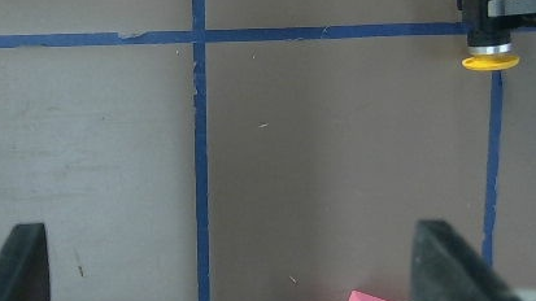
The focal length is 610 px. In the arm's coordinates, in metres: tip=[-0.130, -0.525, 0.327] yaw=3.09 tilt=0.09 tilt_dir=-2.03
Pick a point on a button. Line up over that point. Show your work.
Button: pixel (489, 52)
Going straight down, the gripper lands at: (196, 84)
Offset right in the image ≈ 0.214 m
Offset up in the image ≈ 0.025 m
Image right, in the arm's axes = (cos(yaw), sin(yaw)) = (cos(3.09), sin(3.09)) = (-0.999, 0.052)
Image up, in the arm's axes = (-sin(yaw), cos(yaw)) = (-0.052, -0.999)
Move = offset right * image right + offset up * image up = 0.214 * (-0.999, 0.052) + 0.025 * (-0.052, -0.999) = (-0.215, -0.014) m
New position = tip + move = (-0.130, -0.525) + (-0.215, -0.014) = (-0.345, -0.539) m
Length of the move = sqrt((-0.215)^2 + (-0.014)^2) = 0.215 m
Lined up before the move (within 0.02 m)? 0.215 >= 0.02, so no
